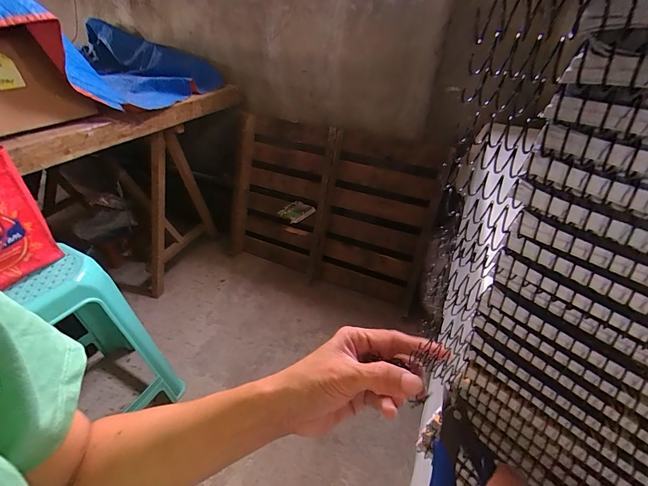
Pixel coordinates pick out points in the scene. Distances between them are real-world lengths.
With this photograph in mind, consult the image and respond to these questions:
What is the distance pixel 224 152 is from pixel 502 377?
1.609 meters

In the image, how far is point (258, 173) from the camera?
1.563 metres

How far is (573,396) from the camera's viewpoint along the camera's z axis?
0.156 meters

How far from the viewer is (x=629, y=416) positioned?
0.460 feet

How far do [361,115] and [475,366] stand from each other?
4.301 ft

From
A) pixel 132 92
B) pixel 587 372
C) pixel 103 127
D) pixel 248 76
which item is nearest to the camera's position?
pixel 587 372

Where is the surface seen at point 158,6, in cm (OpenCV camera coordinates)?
(-73.2, -104.6, 140.3)

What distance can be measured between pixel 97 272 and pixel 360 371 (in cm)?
82.4

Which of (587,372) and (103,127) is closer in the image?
(587,372)

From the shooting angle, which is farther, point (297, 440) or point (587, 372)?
point (297, 440)

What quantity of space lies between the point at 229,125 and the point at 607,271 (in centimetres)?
159.2

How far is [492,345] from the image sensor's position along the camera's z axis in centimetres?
18.0

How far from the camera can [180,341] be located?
1.266 m

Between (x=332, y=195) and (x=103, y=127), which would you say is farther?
(x=332, y=195)

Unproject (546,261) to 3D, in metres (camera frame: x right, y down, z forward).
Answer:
(0.097, 0.008, 0.138)

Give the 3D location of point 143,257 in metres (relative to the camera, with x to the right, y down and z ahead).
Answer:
(-0.922, 0.075, 1.620)

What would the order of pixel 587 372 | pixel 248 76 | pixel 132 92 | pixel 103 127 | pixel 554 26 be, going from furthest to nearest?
pixel 248 76 > pixel 132 92 > pixel 103 127 > pixel 587 372 > pixel 554 26

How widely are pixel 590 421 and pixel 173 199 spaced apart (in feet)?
5.568

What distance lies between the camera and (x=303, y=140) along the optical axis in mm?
1440

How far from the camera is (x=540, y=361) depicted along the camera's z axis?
6.45 inches

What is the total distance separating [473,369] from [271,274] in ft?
4.779

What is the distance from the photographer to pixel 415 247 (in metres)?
1.370

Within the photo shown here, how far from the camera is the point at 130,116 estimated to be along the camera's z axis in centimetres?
100.9
